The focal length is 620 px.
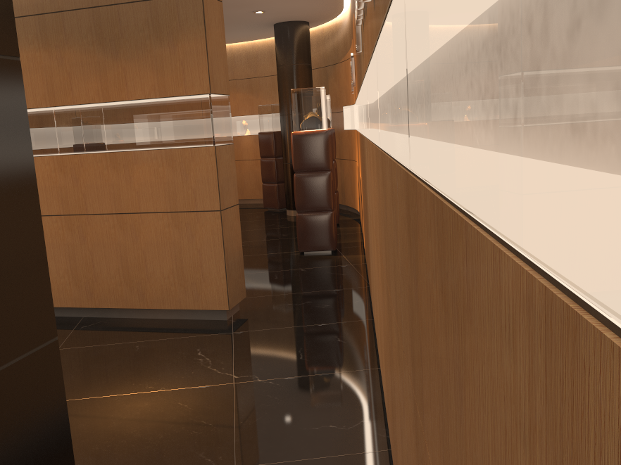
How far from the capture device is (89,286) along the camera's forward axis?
5.41m

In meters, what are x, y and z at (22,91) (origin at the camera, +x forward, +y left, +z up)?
(1.87, 0.87, 0.43)

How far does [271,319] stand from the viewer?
204 inches

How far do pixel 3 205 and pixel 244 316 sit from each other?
3600 millimetres

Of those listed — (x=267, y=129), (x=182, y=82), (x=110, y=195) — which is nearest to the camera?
(x=182, y=82)

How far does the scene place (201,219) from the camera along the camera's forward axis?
504cm

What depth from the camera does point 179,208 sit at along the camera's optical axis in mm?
5072

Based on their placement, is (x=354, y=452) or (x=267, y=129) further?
(x=267, y=129)

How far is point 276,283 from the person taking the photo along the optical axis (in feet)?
20.9

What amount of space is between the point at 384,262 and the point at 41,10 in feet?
13.1

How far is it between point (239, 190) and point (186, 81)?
8.48 metres

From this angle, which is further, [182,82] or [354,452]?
[182,82]

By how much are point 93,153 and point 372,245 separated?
2.53 metres

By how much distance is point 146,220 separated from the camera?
516cm

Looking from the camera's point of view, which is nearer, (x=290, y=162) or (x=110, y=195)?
(x=110, y=195)

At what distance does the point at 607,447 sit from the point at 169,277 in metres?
5.08

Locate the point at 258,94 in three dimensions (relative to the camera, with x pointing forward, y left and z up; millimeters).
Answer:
(12758, 1060, 2823)

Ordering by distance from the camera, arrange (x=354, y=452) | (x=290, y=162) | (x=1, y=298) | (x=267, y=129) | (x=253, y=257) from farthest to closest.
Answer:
(x=267, y=129)
(x=290, y=162)
(x=253, y=257)
(x=354, y=452)
(x=1, y=298)

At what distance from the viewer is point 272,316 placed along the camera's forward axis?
523cm

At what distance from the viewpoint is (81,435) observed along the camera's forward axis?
332 centimetres

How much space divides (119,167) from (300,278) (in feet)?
7.40

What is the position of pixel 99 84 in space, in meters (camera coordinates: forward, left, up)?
(5.05, 1.72, 1.21)

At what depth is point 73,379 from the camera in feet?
13.5
